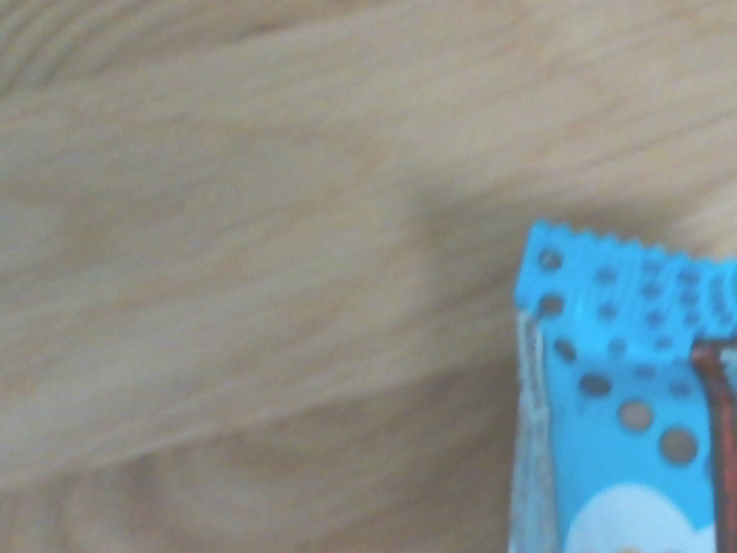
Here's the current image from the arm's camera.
Prompt: At what distance from the camera does point (469, 24) appear in centimetres?
Response: 19.0 centimetres

Prompt: Quick one: depth of point (336, 184) in centimetres?
Response: 18.6 centimetres

Prompt: Where along the depth axis is point (3, 267), counting from the camera in centimetres?
Response: 18.2 centimetres

Prompt: How far back from the lens is point (501, 509) in centimetres?
Response: 18.3 centimetres

Prompt: Say whether point (575, 541) sits closer to the lens than point (579, 127) does.
Response: Yes

Prompt: Checking: how far is point (490, 332) from my camera right now in centimetres?
Response: 18.6 centimetres

Prompt: Point (501, 509) from point (575, 541), distance in centimetres?
Response: 2.0 centimetres

Prompt: Point (3, 267) from point (579, 127), distance in centimetres?
Response: 8.6 centimetres

